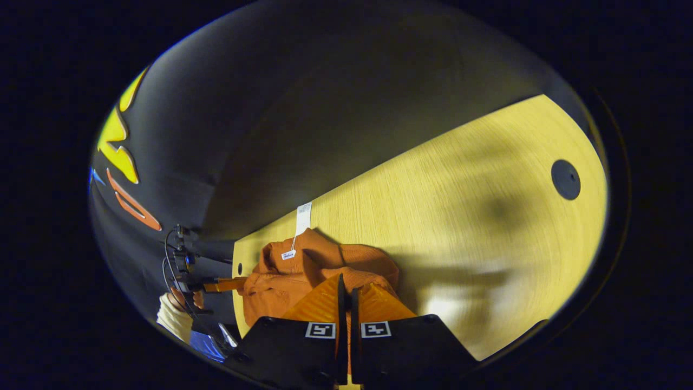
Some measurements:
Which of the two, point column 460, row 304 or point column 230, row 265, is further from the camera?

point column 230, row 265

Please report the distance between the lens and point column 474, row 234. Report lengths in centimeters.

16 cm

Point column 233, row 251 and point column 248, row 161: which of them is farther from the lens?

point column 233, row 251

